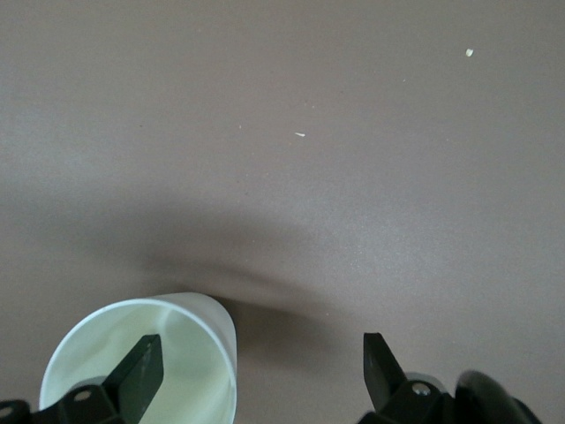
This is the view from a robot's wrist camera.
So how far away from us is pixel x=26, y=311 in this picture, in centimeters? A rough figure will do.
21 centimetres.

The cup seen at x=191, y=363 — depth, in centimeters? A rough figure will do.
21 centimetres.

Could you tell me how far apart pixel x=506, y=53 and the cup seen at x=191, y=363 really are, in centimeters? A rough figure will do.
29 centimetres.

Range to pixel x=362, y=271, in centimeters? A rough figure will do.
22 centimetres.

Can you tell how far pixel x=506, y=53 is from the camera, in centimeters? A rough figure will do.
23 centimetres.

